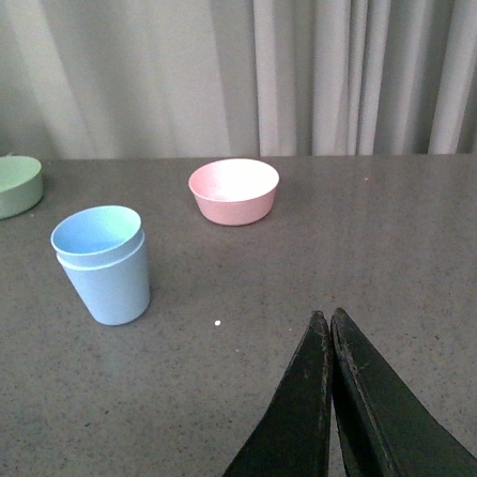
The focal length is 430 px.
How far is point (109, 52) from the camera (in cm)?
64.7
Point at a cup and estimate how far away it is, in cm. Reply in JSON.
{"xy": [98, 242], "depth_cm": 41.8}
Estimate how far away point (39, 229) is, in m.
0.55
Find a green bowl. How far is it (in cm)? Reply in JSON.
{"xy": [6, 198], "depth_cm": 56.3}
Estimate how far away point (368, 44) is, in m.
0.63
